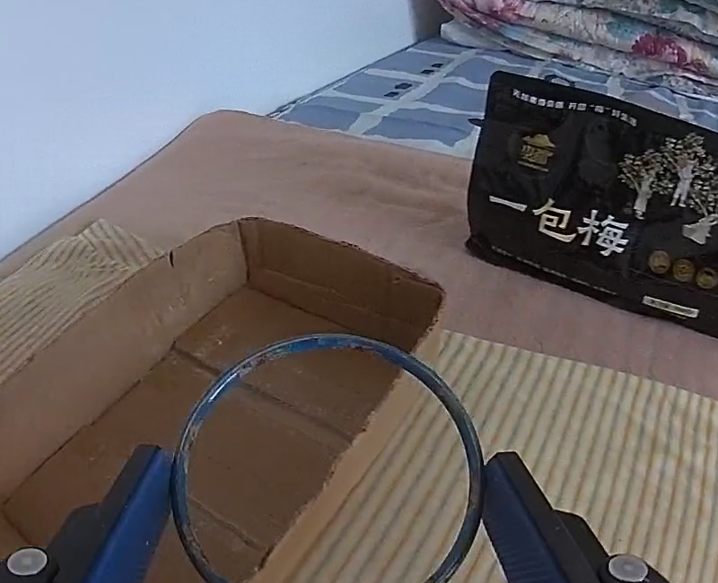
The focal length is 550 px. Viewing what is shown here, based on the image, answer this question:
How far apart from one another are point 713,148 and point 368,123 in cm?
47.8

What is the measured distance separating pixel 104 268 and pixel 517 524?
42.4cm

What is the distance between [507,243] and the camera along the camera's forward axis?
0.430 metres

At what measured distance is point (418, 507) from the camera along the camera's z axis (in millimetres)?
272

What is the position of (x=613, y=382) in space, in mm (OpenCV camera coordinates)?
(167, 58, 331)

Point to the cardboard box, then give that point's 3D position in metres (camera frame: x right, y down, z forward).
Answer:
(102, 349), at (-0.155, 0.035, 0.309)

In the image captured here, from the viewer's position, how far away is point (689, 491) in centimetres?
26.5

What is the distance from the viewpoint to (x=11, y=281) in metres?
0.423

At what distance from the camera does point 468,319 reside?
39.1 centimetres

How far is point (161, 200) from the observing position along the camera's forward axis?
20.81 inches

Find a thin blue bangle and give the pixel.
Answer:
(327,483)

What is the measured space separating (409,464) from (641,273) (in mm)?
228

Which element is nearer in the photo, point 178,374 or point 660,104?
point 178,374

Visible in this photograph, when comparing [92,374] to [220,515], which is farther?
[92,374]

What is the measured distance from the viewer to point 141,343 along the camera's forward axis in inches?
13.21

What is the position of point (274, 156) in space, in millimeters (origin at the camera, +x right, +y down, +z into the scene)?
(-93, -151, 598)

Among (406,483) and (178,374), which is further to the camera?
(178,374)

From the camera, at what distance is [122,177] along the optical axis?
0.589 meters

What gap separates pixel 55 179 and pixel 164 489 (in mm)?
512
